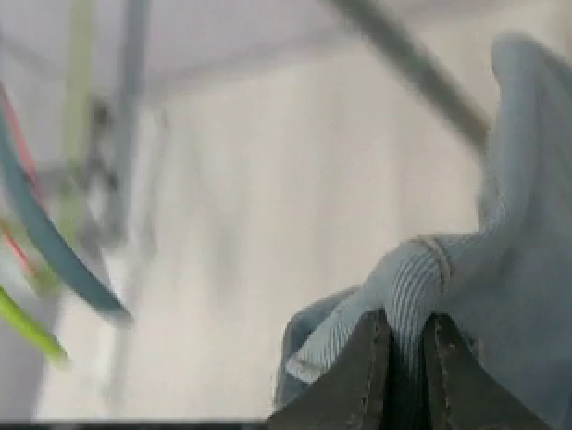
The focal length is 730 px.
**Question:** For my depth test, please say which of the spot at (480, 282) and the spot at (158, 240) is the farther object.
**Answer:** The spot at (158, 240).

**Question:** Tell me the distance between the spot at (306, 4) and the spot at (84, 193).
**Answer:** ~347 millimeters.

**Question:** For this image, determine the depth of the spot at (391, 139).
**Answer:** ~733 millimeters.

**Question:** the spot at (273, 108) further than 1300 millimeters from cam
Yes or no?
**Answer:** No.

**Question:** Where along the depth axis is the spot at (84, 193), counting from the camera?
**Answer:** ~920 millimeters.

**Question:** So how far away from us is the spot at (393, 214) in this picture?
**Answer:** ~703 millimeters.

